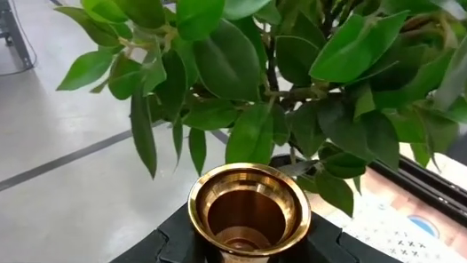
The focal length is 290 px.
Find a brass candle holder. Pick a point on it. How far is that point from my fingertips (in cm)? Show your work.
Where the fingertips would meet: pixel (240, 213), depth ≈ 11.0 cm
Brass candle holder: pixel (248, 203), depth ≈ 9.4 cm
Ahead = object depth − fingertip depth = 9.4 − 11.0 = -1.6 cm
Right of the fingertips ≈ 0.1 cm
Down from the fingertips ≈ -0.6 cm
Total distance = √(ahead² + right² + down²) = √((-1.6)² + 0.1² + (-0.6)²) = 1.7 cm
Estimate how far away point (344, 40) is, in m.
0.11
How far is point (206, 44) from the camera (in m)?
0.13
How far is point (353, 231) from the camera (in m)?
0.33
